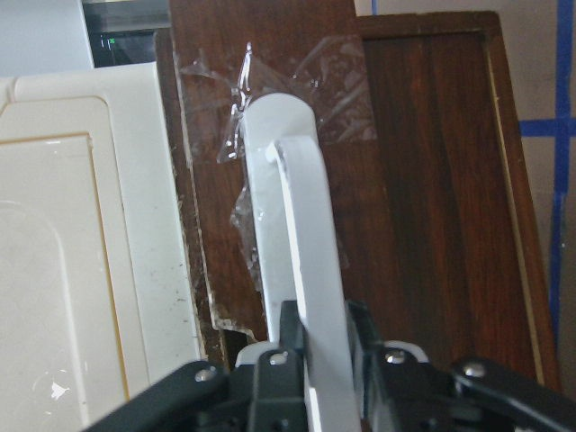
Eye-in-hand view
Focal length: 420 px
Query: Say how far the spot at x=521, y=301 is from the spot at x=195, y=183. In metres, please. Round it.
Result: Around 0.20 m, point to point.
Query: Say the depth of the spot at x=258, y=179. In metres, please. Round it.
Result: Roughly 0.16 m from the viewpoint.
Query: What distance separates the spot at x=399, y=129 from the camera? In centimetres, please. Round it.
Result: 24 cm, roughly.
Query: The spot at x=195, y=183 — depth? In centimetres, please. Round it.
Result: The spot at x=195, y=183 sits about 16 cm away.
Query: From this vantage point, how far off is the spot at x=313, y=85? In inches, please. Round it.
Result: Maybe 7 in.
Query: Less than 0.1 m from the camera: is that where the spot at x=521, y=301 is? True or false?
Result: False
